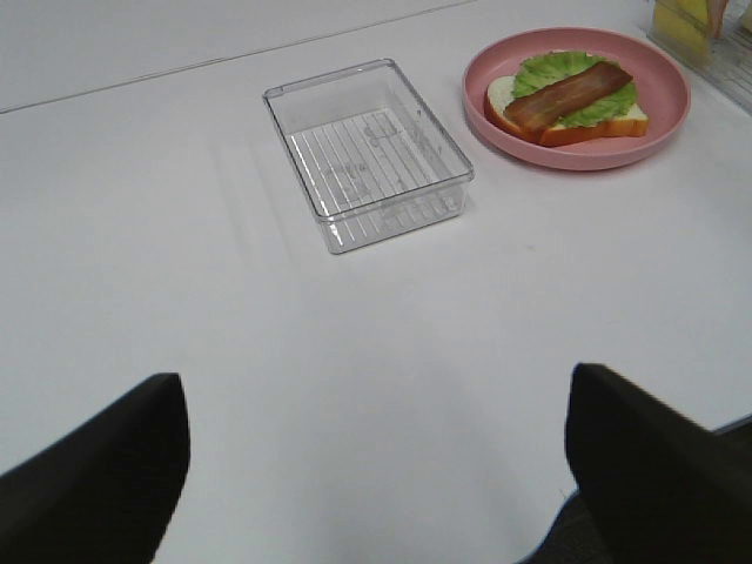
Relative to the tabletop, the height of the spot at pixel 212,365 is 0 centimeters.
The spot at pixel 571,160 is 2 centimeters above the tabletop.
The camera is 36 centimeters above the tabletop.
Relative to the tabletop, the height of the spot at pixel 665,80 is 2 centimeters.
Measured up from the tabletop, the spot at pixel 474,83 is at 2 centimeters.
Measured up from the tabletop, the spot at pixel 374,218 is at 3 centimeters.
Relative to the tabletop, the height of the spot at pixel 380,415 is 0 centimeters.
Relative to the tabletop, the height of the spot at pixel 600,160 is 2 centimeters.
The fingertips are 25 centimeters off the tabletop.
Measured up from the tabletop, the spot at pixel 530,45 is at 2 centimeters.
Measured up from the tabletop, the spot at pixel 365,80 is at 4 centimeters.
